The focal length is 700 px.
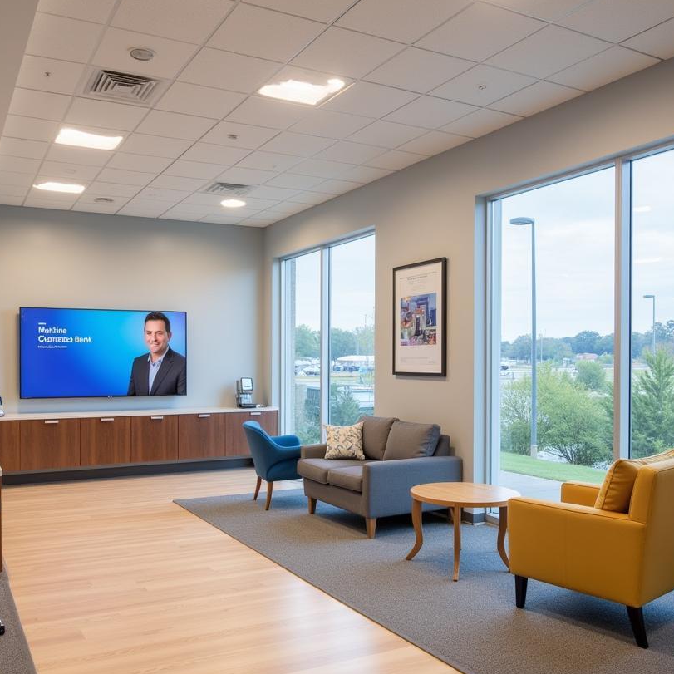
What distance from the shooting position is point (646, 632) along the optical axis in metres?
3.42

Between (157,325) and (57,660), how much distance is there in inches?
233

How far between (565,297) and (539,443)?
44.2 inches

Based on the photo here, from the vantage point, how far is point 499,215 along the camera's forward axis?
592 cm

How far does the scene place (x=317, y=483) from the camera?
6.06 meters

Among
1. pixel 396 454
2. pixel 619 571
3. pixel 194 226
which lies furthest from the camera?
pixel 194 226

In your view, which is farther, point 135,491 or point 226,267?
point 226,267

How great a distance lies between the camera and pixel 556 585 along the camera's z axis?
3.64m

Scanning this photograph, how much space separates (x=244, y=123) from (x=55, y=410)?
4504 mm

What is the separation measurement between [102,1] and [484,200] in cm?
344

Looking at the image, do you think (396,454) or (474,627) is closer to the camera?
(474,627)

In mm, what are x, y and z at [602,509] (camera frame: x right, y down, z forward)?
(1294, 846, 3460)

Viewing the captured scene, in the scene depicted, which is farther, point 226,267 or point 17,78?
point 226,267

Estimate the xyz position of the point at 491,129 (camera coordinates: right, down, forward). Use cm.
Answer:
(120, -161, 559)

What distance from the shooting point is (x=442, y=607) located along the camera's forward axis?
149 inches

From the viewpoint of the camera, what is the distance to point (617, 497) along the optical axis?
135 inches

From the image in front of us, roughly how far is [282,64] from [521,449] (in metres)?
3.36

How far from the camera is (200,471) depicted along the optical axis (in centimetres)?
858

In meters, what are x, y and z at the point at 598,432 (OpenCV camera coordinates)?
(1.82, 0.67, 4.95)

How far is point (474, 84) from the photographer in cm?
464

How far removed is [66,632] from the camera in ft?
11.1

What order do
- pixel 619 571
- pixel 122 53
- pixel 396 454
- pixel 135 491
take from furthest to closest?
1. pixel 135 491
2. pixel 396 454
3. pixel 122 53
4. pixel 619 571

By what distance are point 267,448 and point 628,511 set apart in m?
3.52
